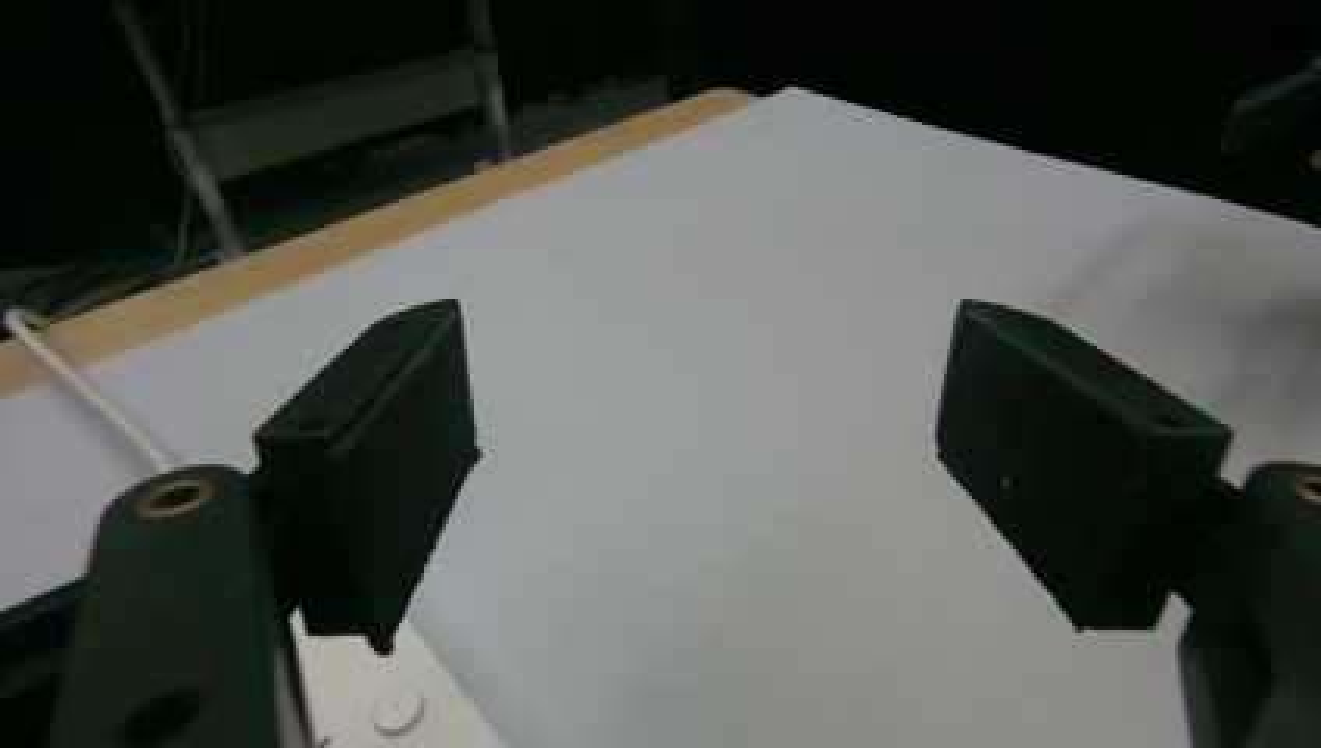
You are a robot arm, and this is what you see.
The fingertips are 17 centimetres off the table.
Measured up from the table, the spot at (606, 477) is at 0 centimetres.
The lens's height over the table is 23 centimetres.
